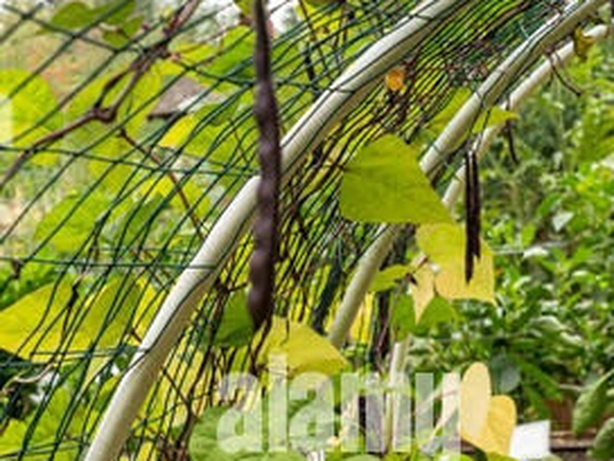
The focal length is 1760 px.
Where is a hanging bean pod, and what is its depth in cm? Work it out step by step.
Position in the image: (472, 215)
Edge pixels: (468, 283), (472, 152)
Size in pixels = √((472 − 468)² + (283 − 152)²) = 131 px
Physical size ≈ 16.8 cm
Depth = focal length × physical size / size in pixels = 1760 × 16.8 / 131 = 225.7 cm
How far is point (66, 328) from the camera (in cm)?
212.6
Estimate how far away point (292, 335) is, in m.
2.16
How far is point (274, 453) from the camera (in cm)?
199.1
